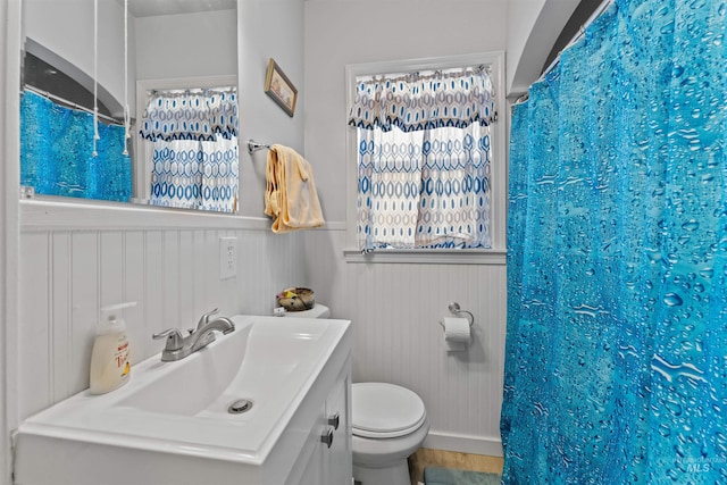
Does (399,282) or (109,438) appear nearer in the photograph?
(109,438)

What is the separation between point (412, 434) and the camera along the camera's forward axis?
132cm

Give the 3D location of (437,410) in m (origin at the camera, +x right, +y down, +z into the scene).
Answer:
(0.42, 0.95, 1.76)

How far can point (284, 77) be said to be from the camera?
1.54 meters

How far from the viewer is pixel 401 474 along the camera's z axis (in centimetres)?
137

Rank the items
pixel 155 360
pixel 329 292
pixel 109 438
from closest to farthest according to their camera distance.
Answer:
pixel 109 438
pixel 155 360
pixel 329 292

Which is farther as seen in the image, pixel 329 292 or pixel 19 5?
pixel 329 292

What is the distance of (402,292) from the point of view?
179 cm

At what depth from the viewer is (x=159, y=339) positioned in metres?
0.75

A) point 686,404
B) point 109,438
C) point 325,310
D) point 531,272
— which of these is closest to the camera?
point 109,438

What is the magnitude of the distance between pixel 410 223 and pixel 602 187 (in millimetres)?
1014

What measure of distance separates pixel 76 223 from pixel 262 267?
796 mm

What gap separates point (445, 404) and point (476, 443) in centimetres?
26

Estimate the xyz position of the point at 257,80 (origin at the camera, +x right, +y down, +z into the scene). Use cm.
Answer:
(-45, -69, 133)

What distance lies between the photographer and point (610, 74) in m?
0.80

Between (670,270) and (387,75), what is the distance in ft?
5.52

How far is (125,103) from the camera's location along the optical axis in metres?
0.74

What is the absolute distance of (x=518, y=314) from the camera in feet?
4.69

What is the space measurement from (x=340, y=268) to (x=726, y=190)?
61.5 inches

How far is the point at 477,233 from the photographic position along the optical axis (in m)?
1.72

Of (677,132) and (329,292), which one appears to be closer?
(677,132)

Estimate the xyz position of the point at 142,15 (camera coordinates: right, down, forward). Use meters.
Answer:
(-0.57, -0.58, 0.80)

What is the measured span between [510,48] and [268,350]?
1.79 meters
